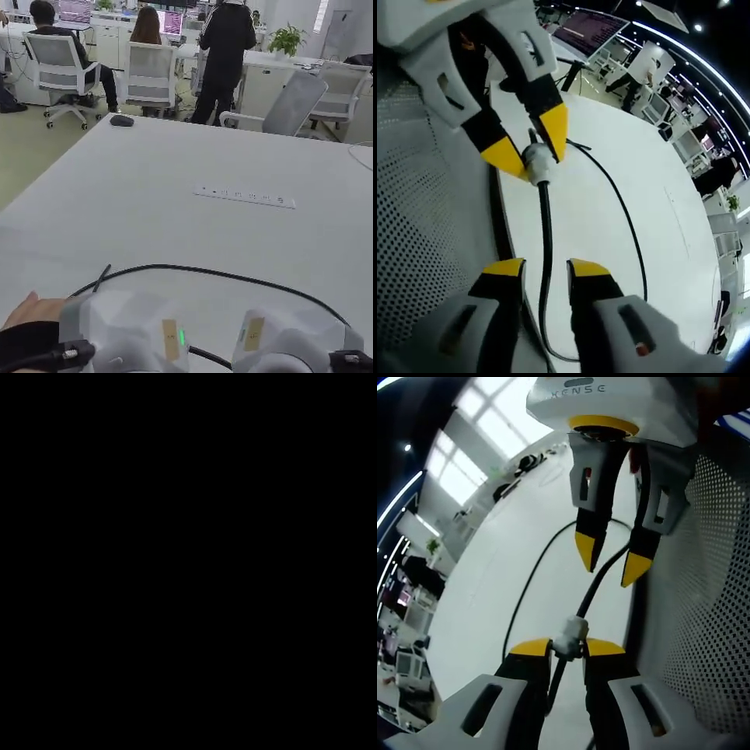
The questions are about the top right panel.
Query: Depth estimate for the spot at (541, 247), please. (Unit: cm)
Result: Approx. 24.4 cm
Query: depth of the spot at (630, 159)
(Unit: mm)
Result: Approx. 518 mm
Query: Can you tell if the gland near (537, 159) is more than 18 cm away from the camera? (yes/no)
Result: No
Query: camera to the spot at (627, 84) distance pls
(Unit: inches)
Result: Approx. 135.1 in
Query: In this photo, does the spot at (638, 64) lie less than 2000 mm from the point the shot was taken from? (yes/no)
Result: No
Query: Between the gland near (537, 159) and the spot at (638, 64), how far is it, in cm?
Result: Approx. 418.4 cm
